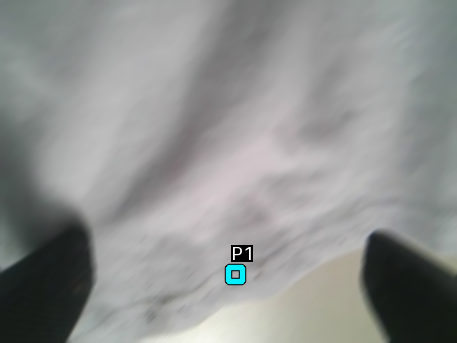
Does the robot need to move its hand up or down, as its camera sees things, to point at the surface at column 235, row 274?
down

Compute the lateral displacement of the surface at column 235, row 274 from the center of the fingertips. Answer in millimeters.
right by 3 mm

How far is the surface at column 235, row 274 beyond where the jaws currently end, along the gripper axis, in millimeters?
21 mm

